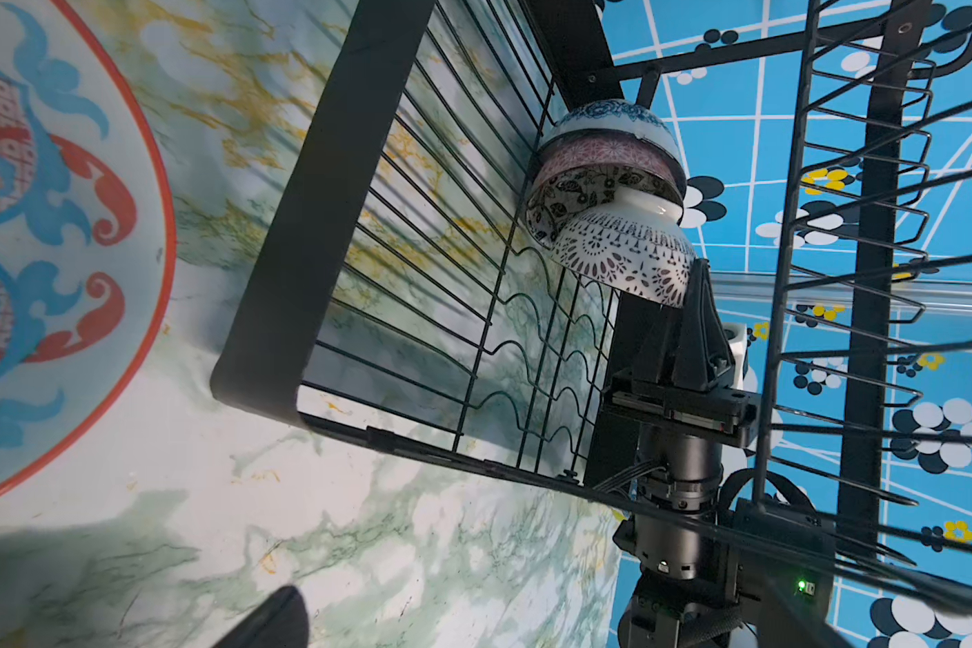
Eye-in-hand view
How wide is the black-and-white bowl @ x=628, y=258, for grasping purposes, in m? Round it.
0.09
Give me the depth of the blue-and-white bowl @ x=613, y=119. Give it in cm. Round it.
32
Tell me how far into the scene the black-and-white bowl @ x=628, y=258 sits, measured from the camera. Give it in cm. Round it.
30
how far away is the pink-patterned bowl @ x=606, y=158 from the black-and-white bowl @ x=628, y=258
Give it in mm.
65
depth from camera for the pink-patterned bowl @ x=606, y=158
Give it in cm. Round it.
31
